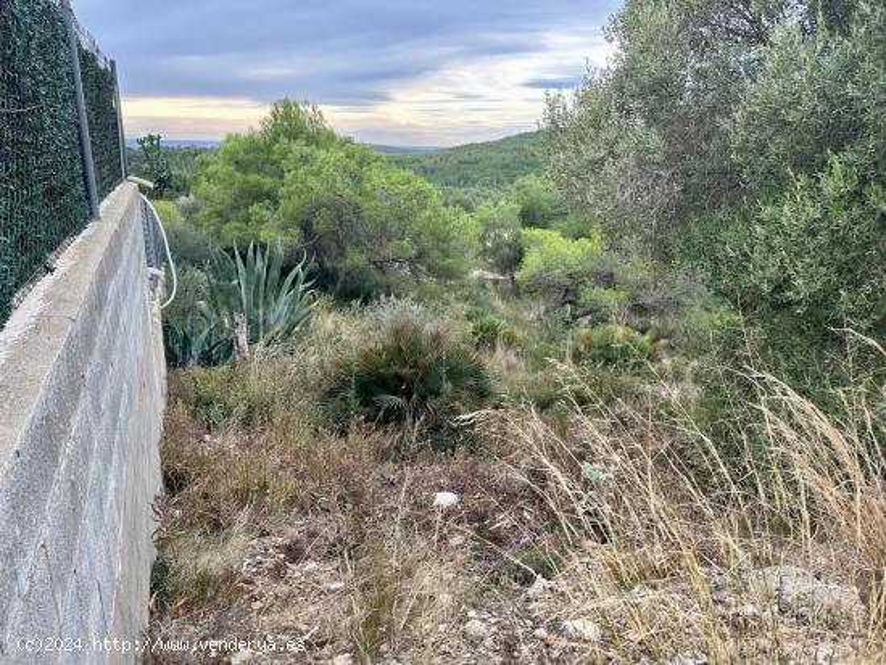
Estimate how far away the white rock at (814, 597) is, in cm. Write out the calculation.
Edges: (752, 576), (863, 613)
Physical size ≈ 40.7 cm
Apparent size = √((863 - 752)² + (613 - 576)²) = 117 px
Focal length ≈ 720 px
Distance from the camera = focal length · physical size / apparent size = 720 · 40.7 / 117 = 250.5 cm
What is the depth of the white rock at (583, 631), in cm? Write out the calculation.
Edges: (562, 624), (600, 633)
Physical size ≈ 15.8 cm
Apparent size = √((600 - 562)² + (633 - 624)²) = 39 px
Distance from the camera = focal length · physical size / apparent size = 720 · 15.8 / 39 = 291.7 cm
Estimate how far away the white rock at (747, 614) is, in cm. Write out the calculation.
Edges: (731, 614), (760, 614)
Physical size ≈ 9.5 cm
Apparent size = 760 - 731 = 29 px
Distance from the camera = focal length · physical size / apparent size = 720 · 9.5 / 29 = 235.9 cm
